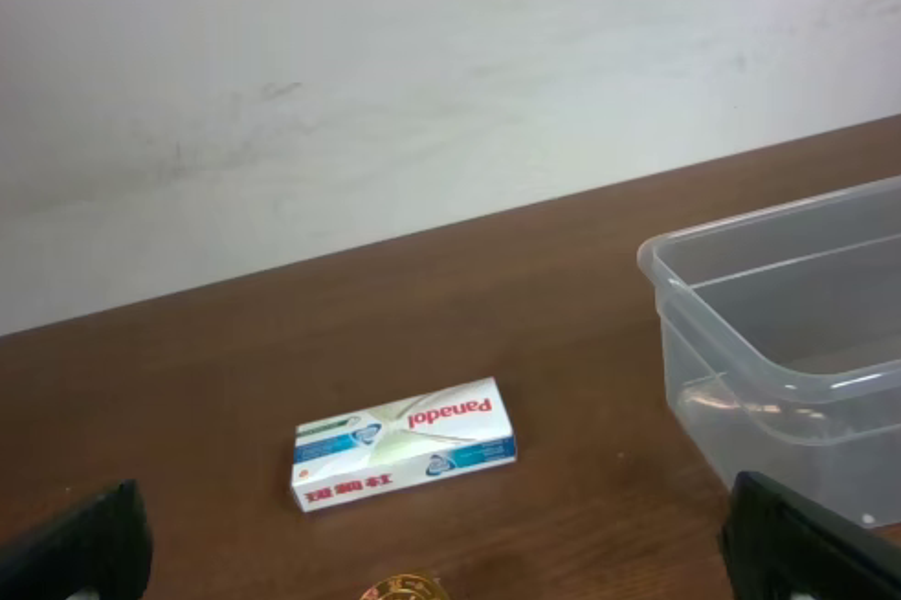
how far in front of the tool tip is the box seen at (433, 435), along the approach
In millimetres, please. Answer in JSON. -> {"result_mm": 189}
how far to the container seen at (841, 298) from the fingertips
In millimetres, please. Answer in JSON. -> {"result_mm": 328}
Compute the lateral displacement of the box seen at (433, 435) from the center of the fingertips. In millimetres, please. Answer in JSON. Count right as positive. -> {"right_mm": -5}
